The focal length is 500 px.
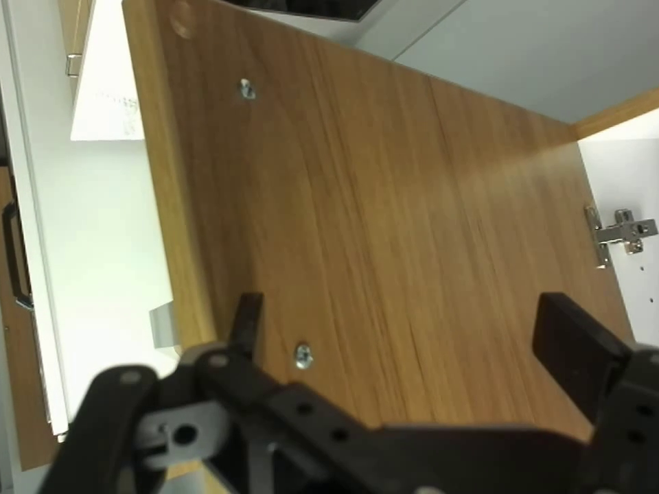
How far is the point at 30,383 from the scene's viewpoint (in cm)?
250.2

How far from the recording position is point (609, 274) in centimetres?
49.7

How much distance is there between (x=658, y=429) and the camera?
0.295 ft

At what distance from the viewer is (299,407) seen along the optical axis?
9.2 centimetres

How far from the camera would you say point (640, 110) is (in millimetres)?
439

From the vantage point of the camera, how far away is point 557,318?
0.150 metres

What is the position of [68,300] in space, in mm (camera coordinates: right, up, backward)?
(-722, -150, -1353)

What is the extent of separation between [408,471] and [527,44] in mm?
985

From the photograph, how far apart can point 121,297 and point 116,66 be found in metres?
0.648

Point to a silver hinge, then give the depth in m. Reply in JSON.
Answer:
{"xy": [620, 231], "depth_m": 0.509}

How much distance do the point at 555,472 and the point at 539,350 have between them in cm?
7.9

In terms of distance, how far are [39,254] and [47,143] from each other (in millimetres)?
328

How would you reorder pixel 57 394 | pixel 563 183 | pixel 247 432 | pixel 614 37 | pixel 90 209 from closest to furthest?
pixel 247 432 < pixel 563 183 < pixel 614 37 < pixel 57 394 < pixel 90 209

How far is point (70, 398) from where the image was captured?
4.290ft

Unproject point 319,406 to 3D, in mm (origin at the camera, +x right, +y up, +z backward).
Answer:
(-2, -29, -93)

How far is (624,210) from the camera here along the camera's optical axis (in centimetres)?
53.8

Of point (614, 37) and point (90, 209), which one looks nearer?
point (614, 37)
